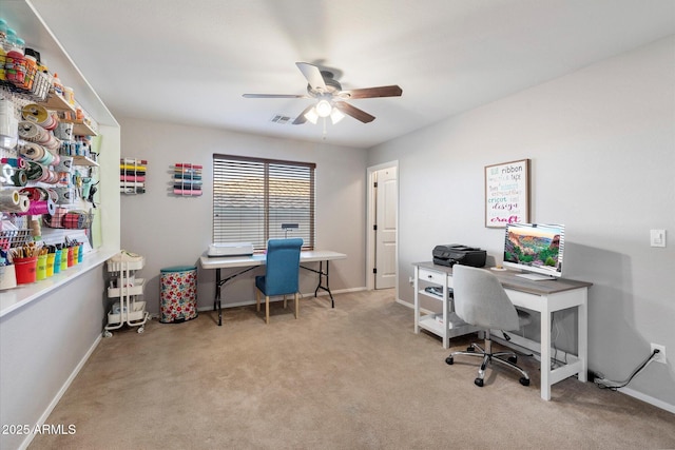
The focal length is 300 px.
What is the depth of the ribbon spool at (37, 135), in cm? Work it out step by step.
Opposite edges: (18, 128), (60, 143)
Physical span: about 24.2 cm
Span in pixels = sqrt((60 - 18)^2 + (143 - 128)^2) = 45 px
Depth = focal length * physical span / span in pixels = 300 * 24.2 / 45 = 161.3 cm
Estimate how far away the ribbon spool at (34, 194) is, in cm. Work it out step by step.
Opposite edges: (20, 192), (47, 191)
Physical span: about 15.7 cm
Span in pixels = sqrt((47 - 20)^2 + (192 - 191)^2) = 27 px
Depth = focal length * physical span / span in pixels = 300 * 15.7 / 27 = 174.4 cm
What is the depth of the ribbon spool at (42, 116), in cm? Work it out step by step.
Opposite edges: (21, 108), (58, 123)
Physical span: about 22.5 cm
Span in pixels = sqrt((58 - 21)^2 + (123 - 108)^2) = 40 px
Depth = focal length * physical span / span in pixels = 300 * 22.5 / 40 = 168.8 cm
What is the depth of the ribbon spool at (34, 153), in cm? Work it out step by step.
Opposite edges: (19, 146), (44, 156)
Physical span: about 14.6 cm
Span in pixels = sqrt((44 - 19)^2 + (156 - 146)^2) = 27 px
Depth = focal length * physical span / span in pixels = 300 * 14.6 / 27 = 162.2 cm
